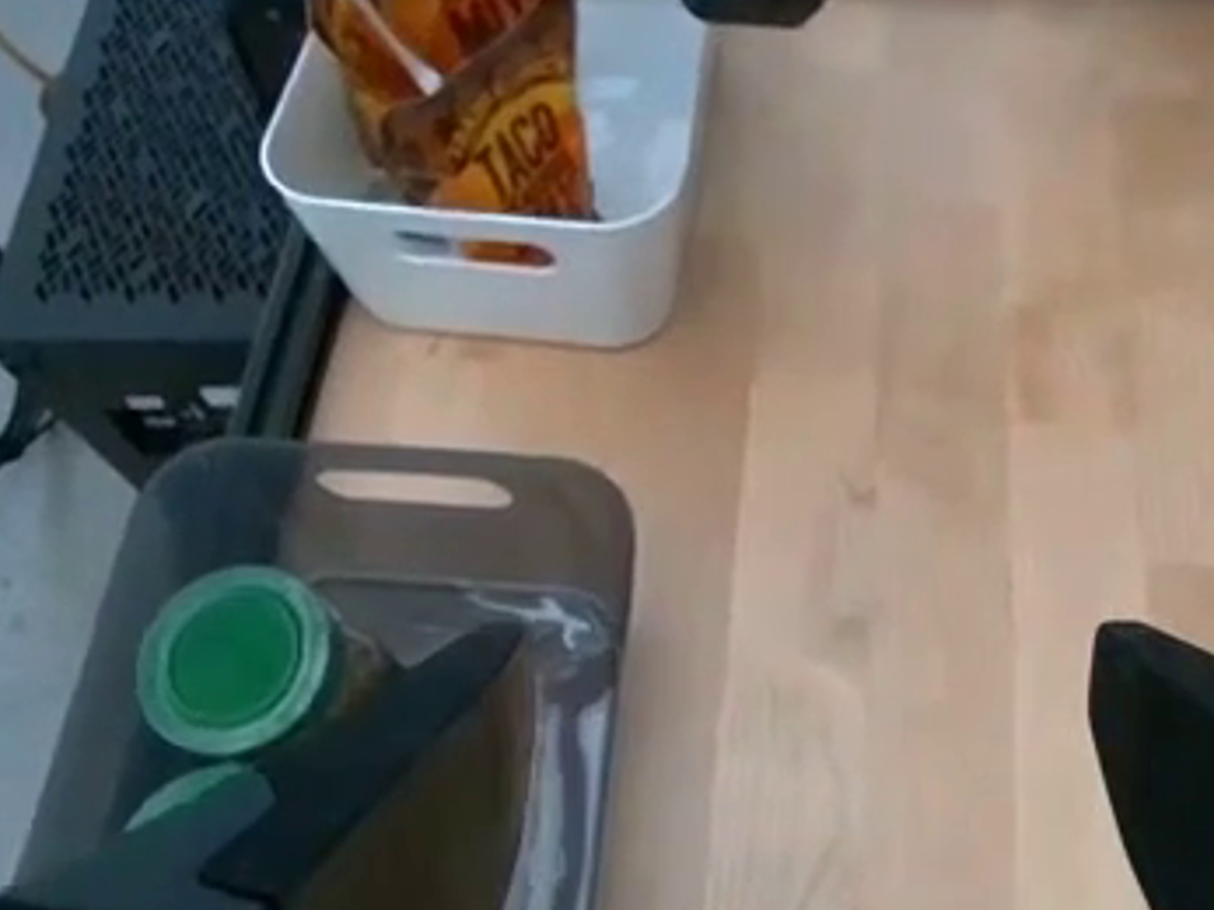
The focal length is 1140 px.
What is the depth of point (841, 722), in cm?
36.3
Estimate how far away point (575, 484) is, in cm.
31.3
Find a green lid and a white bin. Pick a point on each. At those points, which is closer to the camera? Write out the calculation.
Green lid: at (239, 656), depth: about 25.8 cm
White bin: at (589, 302), depth: about 39.3 cm
Compare the depths: 25.8 < 39.3
Closer: green lid
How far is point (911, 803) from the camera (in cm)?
35.1
